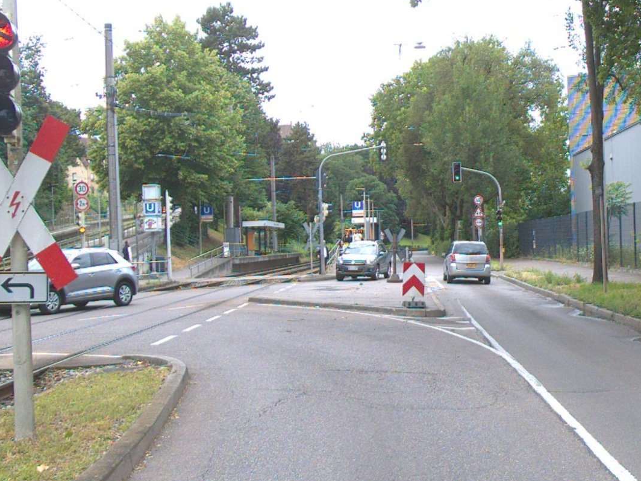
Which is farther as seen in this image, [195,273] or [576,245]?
[195,273]

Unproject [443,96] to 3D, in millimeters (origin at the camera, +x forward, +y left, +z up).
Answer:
(74284, -9436, 10554)

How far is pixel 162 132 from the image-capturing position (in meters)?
58.8

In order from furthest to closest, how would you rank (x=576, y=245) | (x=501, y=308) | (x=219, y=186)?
(x=219, y=186) → (x=576, y=245) → (x=501, y=308)

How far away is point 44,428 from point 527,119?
222ft

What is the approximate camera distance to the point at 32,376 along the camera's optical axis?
12.2 m

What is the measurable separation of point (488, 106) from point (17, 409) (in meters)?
65.7

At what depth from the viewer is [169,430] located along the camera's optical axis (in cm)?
811

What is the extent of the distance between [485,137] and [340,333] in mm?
51804

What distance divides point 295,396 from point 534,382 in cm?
280

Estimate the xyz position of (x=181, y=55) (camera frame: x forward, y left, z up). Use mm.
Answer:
(59741, 8308, 10641)

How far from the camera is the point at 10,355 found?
1490 cm

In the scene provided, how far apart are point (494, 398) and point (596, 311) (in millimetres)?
13616

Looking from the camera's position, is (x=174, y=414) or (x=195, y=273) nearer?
(x=174, y=414)

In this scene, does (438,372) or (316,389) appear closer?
(316,389)

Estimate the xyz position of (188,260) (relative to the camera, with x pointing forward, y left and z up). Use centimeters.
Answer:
(6174, 813, -119)

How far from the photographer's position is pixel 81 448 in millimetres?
7008

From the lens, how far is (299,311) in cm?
2243

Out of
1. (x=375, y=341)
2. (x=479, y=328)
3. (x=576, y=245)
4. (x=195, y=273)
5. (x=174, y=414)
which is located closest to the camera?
(x=174, y=414)

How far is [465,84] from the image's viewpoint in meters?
67.2

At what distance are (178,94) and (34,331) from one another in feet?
131

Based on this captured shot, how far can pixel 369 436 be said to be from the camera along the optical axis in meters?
7.74

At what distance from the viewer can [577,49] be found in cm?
2829
